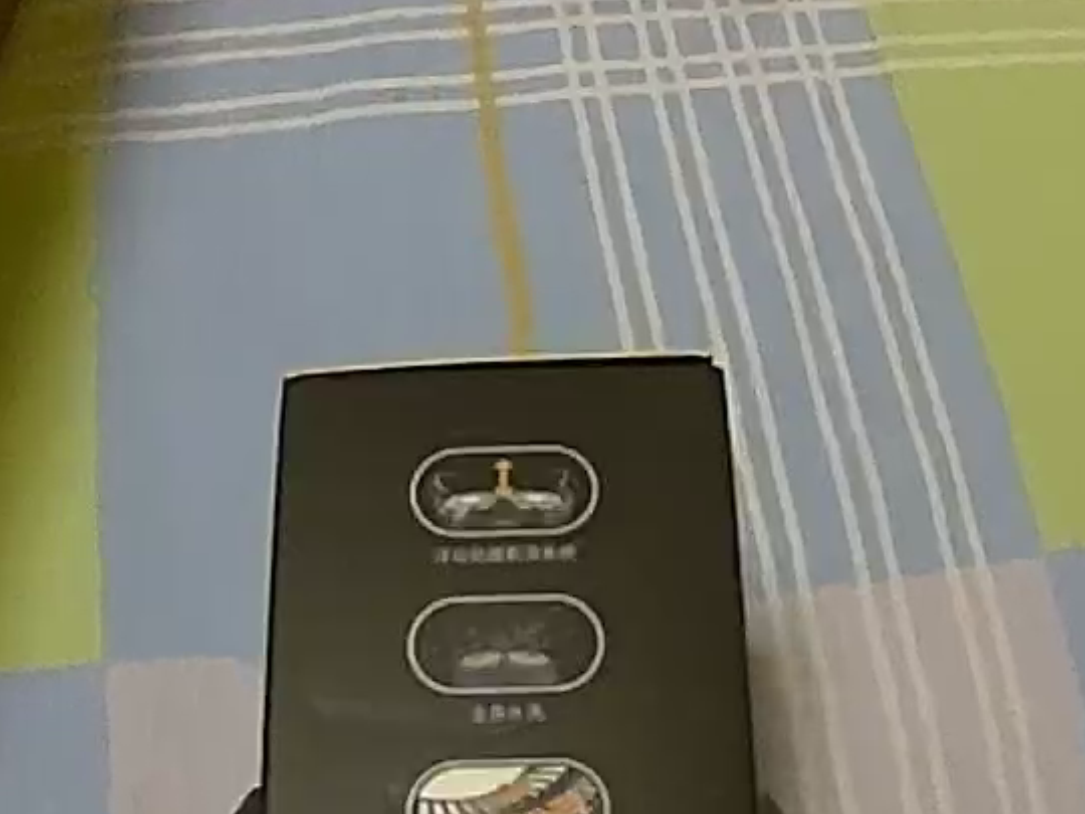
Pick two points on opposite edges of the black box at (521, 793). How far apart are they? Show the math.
Real size ≈ 4.1 cm
Opposite edges: (266, 793), (754, 793)
Apparent size = 754 - 266 = 488 px
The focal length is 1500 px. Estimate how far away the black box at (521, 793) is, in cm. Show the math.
Depth = focal length · real size / apparent size = 1500 · 4.1 / 488 = 12.6 cm
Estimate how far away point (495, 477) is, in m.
0.137
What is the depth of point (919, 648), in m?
0.221
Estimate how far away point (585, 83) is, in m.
0.266
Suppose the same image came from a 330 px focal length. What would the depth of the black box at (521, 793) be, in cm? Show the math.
Depth = focal length · real size / apparent size = 330 · 4.1 / 488 = 2.8 cm
